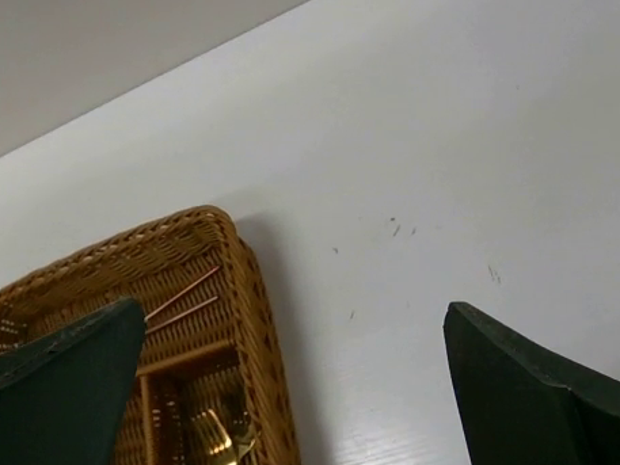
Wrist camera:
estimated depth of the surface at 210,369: 44.9 cm
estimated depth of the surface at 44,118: 65.0 cm
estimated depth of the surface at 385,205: 46.8 cm
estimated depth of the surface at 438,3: 52.9 cm
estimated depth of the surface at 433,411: 39.2 cm
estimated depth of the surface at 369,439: 40.1 cm
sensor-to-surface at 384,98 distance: 51.0 cm
